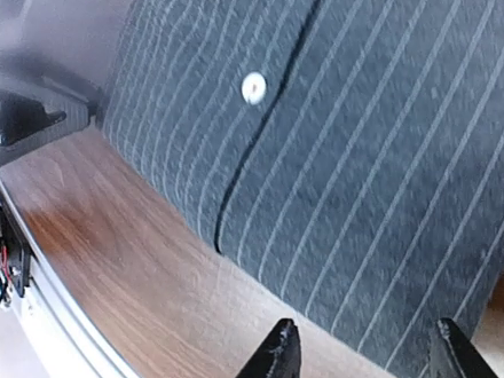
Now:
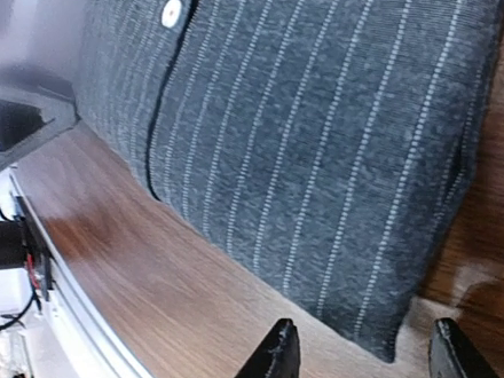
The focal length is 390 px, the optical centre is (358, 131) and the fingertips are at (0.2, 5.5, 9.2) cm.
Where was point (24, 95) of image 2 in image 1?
[34, 90]
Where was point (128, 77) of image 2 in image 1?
[195, 134]
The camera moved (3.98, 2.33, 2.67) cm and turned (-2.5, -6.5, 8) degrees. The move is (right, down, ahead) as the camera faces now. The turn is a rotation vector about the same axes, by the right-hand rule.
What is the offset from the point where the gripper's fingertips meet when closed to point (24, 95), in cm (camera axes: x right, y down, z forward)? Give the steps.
Match in image 1: (34, 90)
Lens distortion: too large to triangulate
Depth by eye ≈ 18.0 cm
Right of the camera ≈ -20.9 cm
Down from the camera ≈ -2.3 cm
From the fingertips = (right, down, depth) - fingertips = (-20.9, -2.3, 18.0) - (0.2, 5.5, 9.2) = (-21.1, -7.8, 8.8) cm
Between the fingers? no
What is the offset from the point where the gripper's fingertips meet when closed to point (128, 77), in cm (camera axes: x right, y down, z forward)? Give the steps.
Match in image 1: (195, 134)
Lens distortion: too large to triangulate
Depth by eye ≈ 14.1 cm
Right of the camera ≈ -9.5 cm
Down from the camera ≈ -2.3 cm
From the fingertips = (right, down, depth) - fingertips = (-9.5, -2.3, 14.1) - (0.2, 5.5, 9.2) = (-9.7, -7.8, 4.9) cm
Between the fingers? no
